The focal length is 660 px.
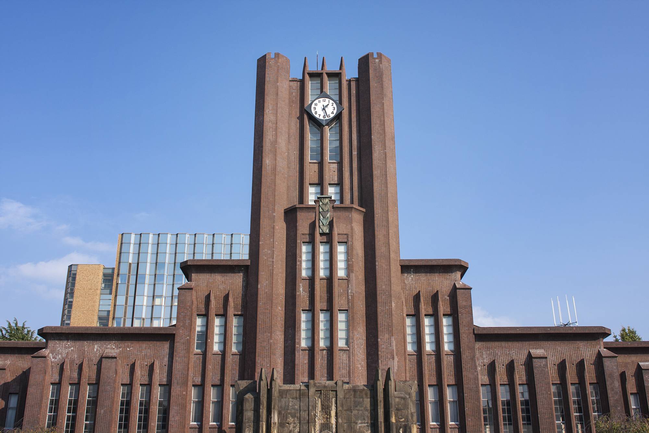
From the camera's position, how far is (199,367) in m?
37.4

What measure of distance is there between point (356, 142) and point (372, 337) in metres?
12.7

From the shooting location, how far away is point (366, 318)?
37625 mm

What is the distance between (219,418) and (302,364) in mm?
5477

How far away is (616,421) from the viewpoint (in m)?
35.5

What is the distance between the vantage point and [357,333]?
37.1 meters

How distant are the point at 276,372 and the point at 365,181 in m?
12.8

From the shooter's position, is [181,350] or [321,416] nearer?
[321,416]

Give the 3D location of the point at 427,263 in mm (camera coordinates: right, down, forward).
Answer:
(6166, 2816, 39219)

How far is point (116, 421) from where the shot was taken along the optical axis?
36.5 metres

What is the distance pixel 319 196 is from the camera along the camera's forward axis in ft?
131

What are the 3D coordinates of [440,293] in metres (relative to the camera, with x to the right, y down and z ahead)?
(6.90, 4.56, 38.84)

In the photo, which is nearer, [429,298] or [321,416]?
[321,416]

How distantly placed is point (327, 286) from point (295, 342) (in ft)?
12.2

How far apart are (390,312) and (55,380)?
19.6 meters

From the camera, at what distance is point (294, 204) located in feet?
132

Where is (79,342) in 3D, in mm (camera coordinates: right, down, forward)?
(-14279, 7343, 38219)

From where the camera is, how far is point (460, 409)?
120 feet

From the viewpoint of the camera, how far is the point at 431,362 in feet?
123

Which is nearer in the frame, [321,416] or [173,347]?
[321,416]

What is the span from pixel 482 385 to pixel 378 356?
6481mm
